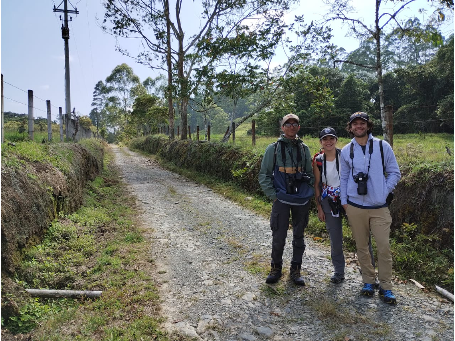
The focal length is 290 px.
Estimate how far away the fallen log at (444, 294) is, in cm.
295.7
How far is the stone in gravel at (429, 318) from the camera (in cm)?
266.8
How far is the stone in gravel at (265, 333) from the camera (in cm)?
262.9
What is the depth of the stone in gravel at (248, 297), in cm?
323.4
